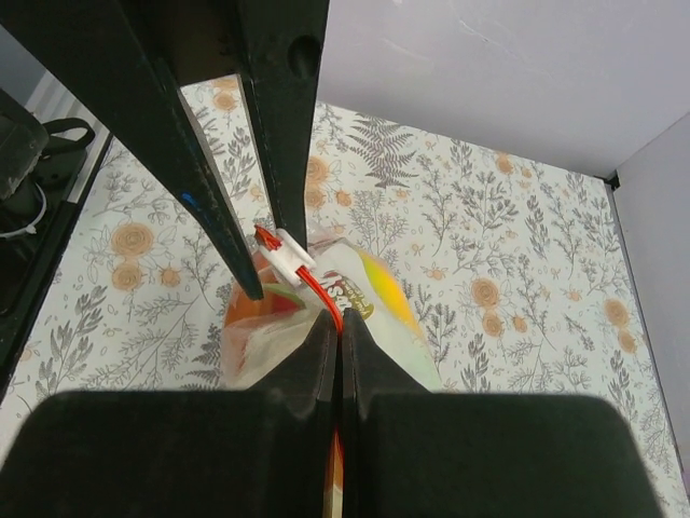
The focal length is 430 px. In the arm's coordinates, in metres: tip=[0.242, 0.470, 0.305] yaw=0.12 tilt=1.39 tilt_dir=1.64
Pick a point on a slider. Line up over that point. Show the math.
Slider: at (283, 251)
Going straight down, the gripper lands at: (256, 427)
Offset right in the picture ≈ -0.025 m, after correcting for the viewing angle (in raw pixels, the point is right of the landing spot)
Offset up in the picture ≈ 0.008 m
Picture right, in the arm's axes = (cos(yaw), sin(yaw)) = (cos(0.12), sin(0.12)) = (0.993, 0.120)
Picture up, in the arm's axes = (-sin(yaw), cos(yaw)) = (-0.120, 0.993)
Move = offset right · picture right + offset up · picture up = -0.025 · (0.993, 0.120) + 0.008 · (-0.120, 0.993) = (-0.026, 0.005) m
New position = tip + move = (0.242, 0.470) + (-0.026, 0.005) = (0.216, 0.475) m
Length of the move = √((-0.026)² + 0.005²) = 0.026 m
Lined up before the move (within 0.02 m)? 0.026 ≥ 0.02, so no
